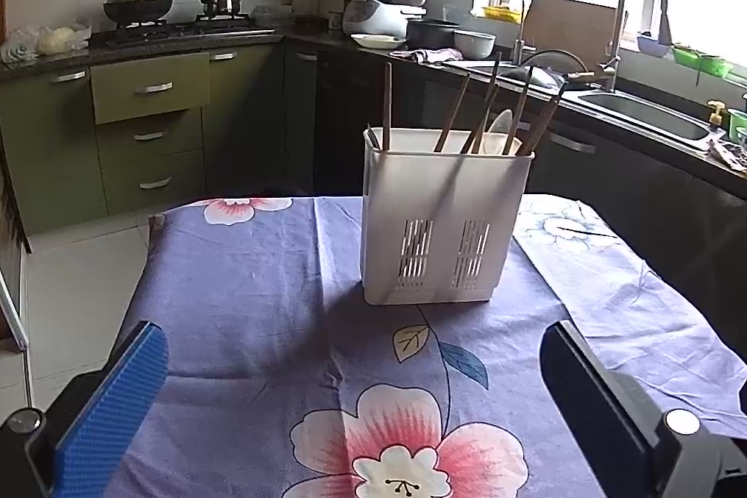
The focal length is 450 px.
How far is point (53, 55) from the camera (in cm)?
149.0
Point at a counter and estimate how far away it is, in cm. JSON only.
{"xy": [259, 41], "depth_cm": 184.1}
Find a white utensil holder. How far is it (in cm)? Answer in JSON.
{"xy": [446, 224], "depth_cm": 39.0}
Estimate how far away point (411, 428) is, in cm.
30.0
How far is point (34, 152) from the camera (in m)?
1.455
